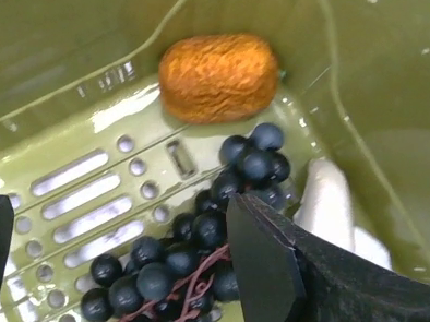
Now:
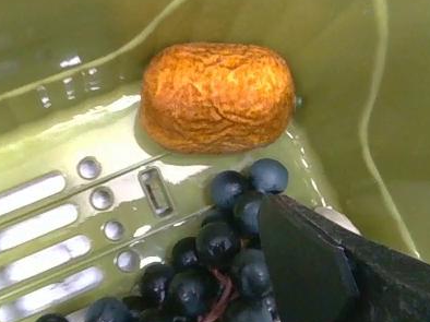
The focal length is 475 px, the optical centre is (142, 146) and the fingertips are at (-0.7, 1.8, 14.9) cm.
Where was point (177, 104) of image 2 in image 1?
[184, 85]
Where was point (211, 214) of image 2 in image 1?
[222, 170]
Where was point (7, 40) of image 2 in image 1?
[54, 52]
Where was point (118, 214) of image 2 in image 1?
[151, 178]
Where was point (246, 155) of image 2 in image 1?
[250, 122]
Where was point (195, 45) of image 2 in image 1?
[196, 38]
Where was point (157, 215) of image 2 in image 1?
[182, 176]
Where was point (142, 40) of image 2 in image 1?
[154, 39]
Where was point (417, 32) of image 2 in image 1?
[355, 14]
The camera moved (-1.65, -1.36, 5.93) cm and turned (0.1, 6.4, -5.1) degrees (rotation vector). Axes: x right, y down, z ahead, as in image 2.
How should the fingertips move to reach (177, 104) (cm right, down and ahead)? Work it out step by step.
Same point in image 1: (184, 85)
Lens distortion: small
With the camera's turn undone = (184, 85) rotated by (-0.1, -6.4, 5.1) degrees = (136, 88)
Disparity in x = 136 - 177 = -41 px
Pixels from centre = 136 - 142 = -6 px
Depth = (focal length * move right - pixels from centre * move ahead) / disparity = (475 * (-1.65) - (-6) * 5.93) / (-41) = (-783.75 - (-35.58)) / (-41) = -748.17 / (-41) = 18.2 cm
Right of the camera = (x - centre x) * depth / focal length = (177 - 142) * 18.2 / 475 = 1.3 cm
Down from the camera = (y - centre y) * depth / focal length = (104 - 146) * 18.2 / 475 = -1.6 cm
Offset = (right, down, depth) - fingertips = (1.3, -1.6, 18.2) - (-0.7, 1.8, 14.9) = (2.0, -3.4, 3.3) cm
If I closed now, would that point be between the fingertips? no
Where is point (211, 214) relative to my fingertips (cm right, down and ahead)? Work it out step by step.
Same point in image 1: (222, 170)
Lens distortion: small
With the camera's turn undone = (222, 170) rotated by (-0.1, -6.4, 5.1) degrees = (166, 175)
Disparity in x = 166 - 211 = -45 px
Pixels from centre = 166 - 142 = 24 px
Depth = (focal length * move right - pixels from centre * move ahead) / disparity = (475 * (-1.65) - 24 * 5.93) / (-45) = (-783.75 - 142.32) / (-45) = -926.07 / (-45) = 20.6 cm
Right of the camera = (x - centre x) * depth / focal length = (211 - 142) * 20.6 / 475 = 3.0 cm
Down from the camera = (y - centre y) * depth / focal length = (214 - 146) * 20.6 / 475 = 2.9 cm
Offset = (right, down, depth) - fingertips = (3.0, 2.9, 20.6) - (-0.7, 1.8, 14.9) = (3.7, 1.1, 5.7) cm
If I closed now, would that point be between the fingertips? no
